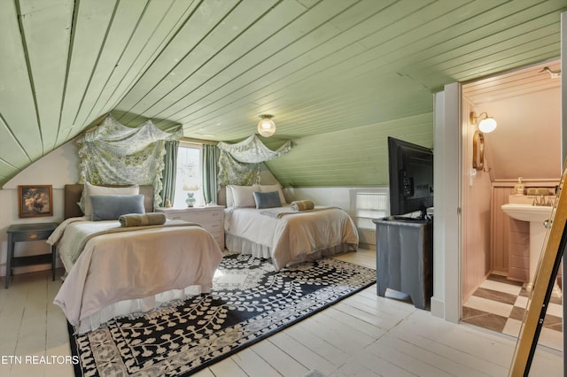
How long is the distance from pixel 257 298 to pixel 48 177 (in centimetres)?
312

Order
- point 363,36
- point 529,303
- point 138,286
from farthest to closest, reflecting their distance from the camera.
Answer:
point 138,286 > point 363,36 > point 529,303

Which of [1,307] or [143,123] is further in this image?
[143,123]

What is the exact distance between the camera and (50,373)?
60.1 inches

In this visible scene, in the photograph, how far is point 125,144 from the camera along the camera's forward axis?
11.4 ft

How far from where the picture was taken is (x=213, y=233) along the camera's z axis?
4.36 meters

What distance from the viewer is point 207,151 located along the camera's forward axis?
16.0ft

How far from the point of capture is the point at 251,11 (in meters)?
1.23

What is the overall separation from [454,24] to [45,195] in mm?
4470

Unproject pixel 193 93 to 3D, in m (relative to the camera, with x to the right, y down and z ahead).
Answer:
(-0.80, -0.85, 2.33)

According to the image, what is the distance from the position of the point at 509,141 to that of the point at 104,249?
408 centimetres

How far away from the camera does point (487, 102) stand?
273 centimetres

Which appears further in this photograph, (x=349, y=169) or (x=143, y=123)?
(x=349, y=169)

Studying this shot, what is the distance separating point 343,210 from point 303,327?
293 cm

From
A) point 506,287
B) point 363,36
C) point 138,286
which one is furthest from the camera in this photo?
point 506,287

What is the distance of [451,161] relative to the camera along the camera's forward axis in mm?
2133

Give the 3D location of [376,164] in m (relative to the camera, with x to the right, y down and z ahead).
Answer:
(1.47, -0.38, 4.13)

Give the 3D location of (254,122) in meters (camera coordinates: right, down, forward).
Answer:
(-0.38, -0.87, 3.46)

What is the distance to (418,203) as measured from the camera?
8.51 ft

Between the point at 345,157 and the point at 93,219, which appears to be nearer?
the point at 93,219

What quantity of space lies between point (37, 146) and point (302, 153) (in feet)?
11.6

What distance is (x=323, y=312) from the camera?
7.41 feet

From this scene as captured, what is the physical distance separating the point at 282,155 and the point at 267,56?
318 centimetres
